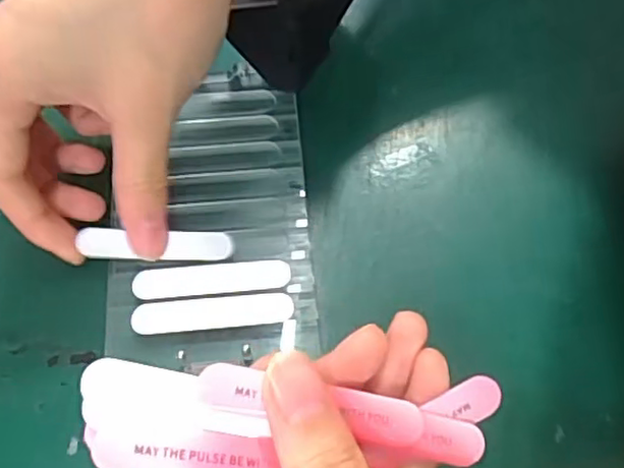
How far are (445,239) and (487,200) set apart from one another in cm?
2.3

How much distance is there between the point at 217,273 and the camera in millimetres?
216

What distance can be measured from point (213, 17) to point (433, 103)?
4.55 inches

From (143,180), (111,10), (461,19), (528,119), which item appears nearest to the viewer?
(111,10)

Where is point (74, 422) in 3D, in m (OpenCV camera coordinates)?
(-0.075, 0.059, 0.205)

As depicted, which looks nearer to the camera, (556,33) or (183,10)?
(183,10)

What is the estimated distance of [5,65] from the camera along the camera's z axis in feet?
0.57

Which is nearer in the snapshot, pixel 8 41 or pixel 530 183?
pixel 8 41

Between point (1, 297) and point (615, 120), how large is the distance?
236 millimetres

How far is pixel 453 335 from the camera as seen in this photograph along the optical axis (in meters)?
0.22

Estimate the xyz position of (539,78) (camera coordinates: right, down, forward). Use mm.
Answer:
(94, -64, 270)

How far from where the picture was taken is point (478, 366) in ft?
0.71

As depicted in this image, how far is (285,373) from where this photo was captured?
13.5 centimetres

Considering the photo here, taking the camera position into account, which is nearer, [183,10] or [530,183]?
[183,10]

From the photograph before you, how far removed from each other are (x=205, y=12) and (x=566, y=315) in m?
0.15

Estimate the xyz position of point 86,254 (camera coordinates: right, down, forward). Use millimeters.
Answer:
(-75, 7, 216)

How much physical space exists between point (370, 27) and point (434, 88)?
4.0cm

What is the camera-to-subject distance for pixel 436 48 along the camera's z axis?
280 millimetres

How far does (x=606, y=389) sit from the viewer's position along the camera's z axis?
0.694 ft

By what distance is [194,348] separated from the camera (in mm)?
204

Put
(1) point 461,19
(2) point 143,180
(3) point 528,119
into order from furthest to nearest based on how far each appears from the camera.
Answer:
(1) point 461,19
(3) point 528,119
(2) point 143,180

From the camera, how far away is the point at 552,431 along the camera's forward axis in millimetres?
205

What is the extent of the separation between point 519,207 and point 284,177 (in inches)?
3.44
